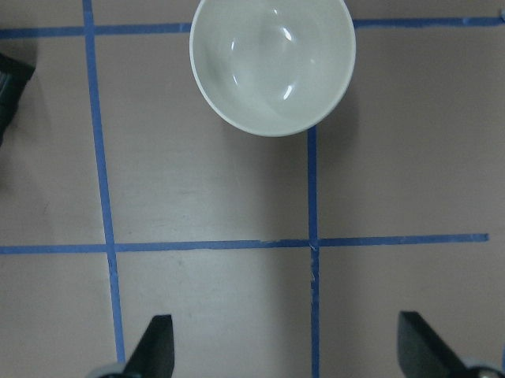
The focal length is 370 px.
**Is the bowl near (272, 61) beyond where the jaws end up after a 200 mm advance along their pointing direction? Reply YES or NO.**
YES

